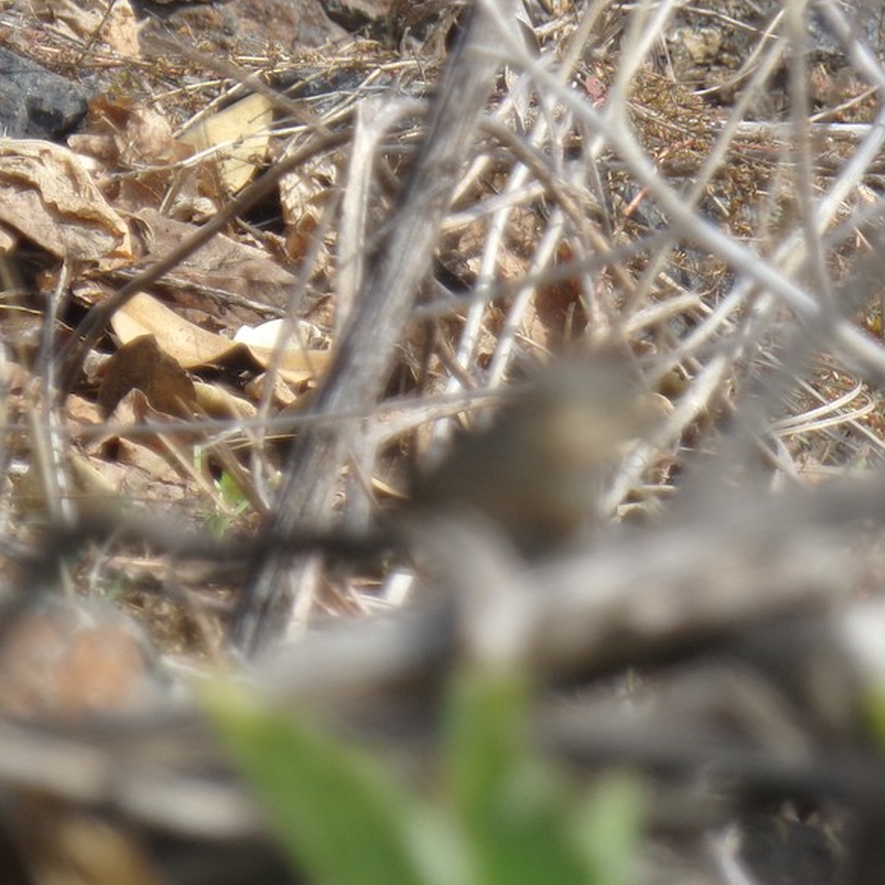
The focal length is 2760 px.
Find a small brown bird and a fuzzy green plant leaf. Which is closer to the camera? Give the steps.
Small brown bird: at (542, 455), depth: about 76.1 cm
Fuzzy green plant leaf: at (520, 840), depth: about 66.0 cm
Compare the depths: 66.0 < 76.1
Answer: fuzzy green plant leaf
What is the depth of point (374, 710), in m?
0.696
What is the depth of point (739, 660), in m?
0.703
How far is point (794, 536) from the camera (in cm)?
69.9
